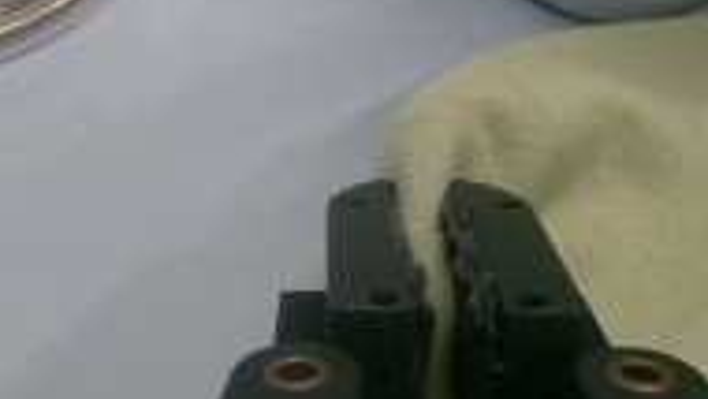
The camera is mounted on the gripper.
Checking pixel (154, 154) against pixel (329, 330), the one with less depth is pixel (329, 330).
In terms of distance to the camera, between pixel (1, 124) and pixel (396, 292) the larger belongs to pixel (1, 124).
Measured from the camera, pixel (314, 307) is 9.1 cm away.
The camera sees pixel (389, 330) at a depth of 8.0 cm.
